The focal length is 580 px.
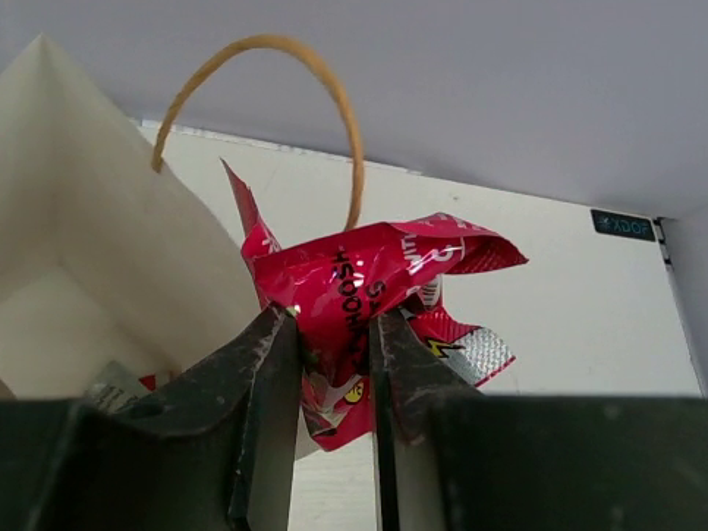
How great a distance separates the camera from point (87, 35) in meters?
0.447

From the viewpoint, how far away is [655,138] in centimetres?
60.7

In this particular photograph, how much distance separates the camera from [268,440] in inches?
3.58

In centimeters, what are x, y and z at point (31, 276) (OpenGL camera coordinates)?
(-23.6, -0.8, -42.1)

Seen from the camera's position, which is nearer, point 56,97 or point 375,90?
point 56,97

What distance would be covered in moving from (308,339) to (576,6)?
41.5 cm

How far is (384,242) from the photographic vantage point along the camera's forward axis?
0.134 meters

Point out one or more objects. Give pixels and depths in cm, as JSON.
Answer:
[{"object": "crumpled red-pink snack packet", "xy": [370, 283], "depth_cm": 13.1}]

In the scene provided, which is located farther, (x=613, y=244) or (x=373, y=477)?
(x=613, y=244)

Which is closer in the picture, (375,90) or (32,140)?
(32,140)

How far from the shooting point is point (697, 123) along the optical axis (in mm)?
584

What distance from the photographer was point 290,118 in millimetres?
553

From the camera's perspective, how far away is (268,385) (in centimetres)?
9.2

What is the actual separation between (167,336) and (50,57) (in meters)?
0.201

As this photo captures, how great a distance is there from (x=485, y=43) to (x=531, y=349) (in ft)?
1.049

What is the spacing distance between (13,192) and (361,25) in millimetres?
280

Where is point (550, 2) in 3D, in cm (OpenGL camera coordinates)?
(15.0, 20.1, -42.9)

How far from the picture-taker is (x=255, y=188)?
1.812ft
